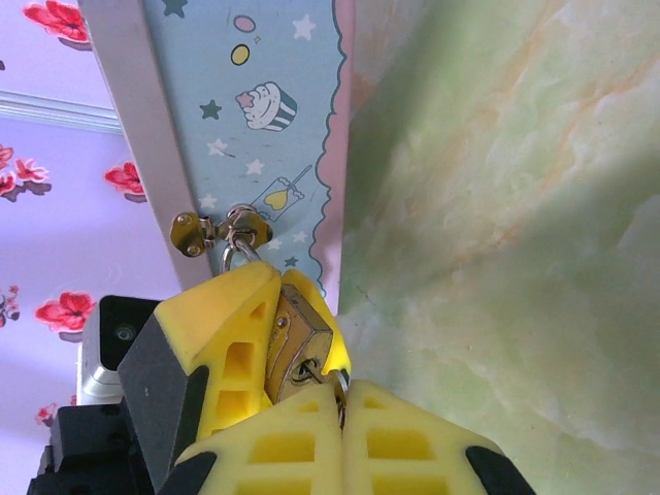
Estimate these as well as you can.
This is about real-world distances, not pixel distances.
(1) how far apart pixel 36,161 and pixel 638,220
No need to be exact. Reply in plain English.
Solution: The 3D distance between pixel 36,161 and pixel 638,220 comes to 903 mm.
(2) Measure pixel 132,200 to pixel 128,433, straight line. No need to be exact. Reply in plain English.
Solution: Measured point to point, pixel 132,200 and pixel 128,433 are 731 mm apart.
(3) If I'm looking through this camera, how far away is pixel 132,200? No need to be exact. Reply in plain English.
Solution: Seen from the camera, pixel 132,200 lies at a depth of 778 mm.
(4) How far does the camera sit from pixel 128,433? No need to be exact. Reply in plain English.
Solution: In camera coordinates, pixel 128,433 has a depth of 139 mm.
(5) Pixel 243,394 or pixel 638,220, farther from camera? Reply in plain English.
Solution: From the camera's viewpoint, the farther of pixel 243,394 and pixel 638,220 is pixel 243,394.
